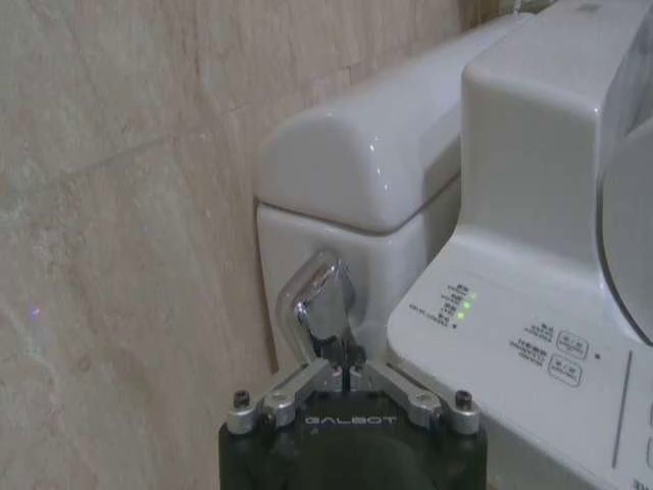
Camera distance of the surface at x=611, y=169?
0.177 m

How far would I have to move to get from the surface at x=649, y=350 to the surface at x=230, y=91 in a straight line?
0.330 m

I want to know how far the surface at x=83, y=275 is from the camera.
0.233 m

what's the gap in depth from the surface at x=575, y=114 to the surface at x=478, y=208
0.050 m

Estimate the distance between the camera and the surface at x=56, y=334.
0.225 m

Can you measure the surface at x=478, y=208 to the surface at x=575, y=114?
0.068 m

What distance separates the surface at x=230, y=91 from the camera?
0.303 m

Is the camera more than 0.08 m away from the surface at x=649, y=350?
yes

